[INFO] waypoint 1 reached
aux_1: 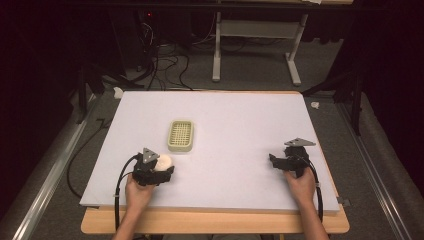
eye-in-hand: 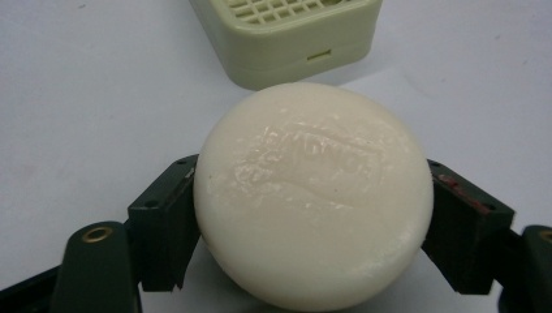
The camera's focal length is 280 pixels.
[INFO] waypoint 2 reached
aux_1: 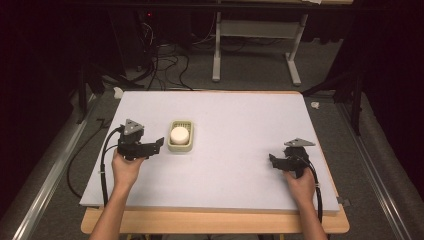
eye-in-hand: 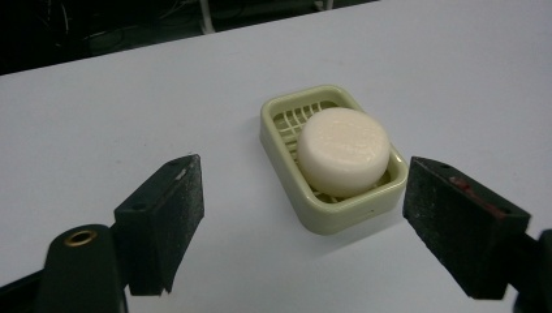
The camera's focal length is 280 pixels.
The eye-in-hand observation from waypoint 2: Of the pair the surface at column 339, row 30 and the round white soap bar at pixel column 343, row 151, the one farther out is the surface at column 339, row 30.
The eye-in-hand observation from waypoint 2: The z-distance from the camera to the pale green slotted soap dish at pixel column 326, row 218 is 0.190 meters.
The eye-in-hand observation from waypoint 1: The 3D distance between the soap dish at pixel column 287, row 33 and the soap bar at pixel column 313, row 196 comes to 0.083 meters.
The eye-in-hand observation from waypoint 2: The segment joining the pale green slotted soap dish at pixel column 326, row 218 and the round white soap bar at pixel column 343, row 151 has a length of 0.046 meters.
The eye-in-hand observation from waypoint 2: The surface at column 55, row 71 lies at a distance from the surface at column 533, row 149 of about 0.496 meters.
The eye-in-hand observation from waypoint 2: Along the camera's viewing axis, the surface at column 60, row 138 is 0.256 meters out.
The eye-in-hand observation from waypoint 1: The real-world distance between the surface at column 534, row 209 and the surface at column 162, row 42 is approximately 0.193 meters.
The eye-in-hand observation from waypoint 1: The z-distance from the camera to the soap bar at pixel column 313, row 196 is 0.067 meters.
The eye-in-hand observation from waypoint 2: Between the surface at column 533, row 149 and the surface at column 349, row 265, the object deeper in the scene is the surface at column 533, row 149.
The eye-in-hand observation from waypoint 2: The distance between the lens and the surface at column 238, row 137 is 0.261 meters.
